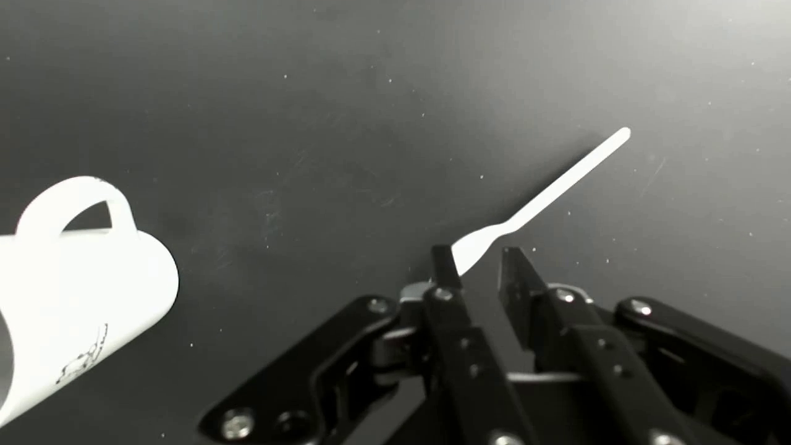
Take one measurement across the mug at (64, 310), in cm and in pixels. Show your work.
Physical span ≈ 7.3 cm
Endpoints: (13, 235), (99, 361)
Apparent span = √((99 − 13)² + (361 − 235)²) = 153 px
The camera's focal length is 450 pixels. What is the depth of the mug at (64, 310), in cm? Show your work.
Depth = focal length × physical span ÷ apparent span = 450 × 7.3 ÷ 153 = 21.5 cm
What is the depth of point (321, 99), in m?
0.283
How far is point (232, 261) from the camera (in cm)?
29.8
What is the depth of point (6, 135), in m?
0.300
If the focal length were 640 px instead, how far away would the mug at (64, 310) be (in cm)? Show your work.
Depth = focal length × physical span ÷ apparent span = 640 × 7.3 ÷ 153 = 30.5 cm
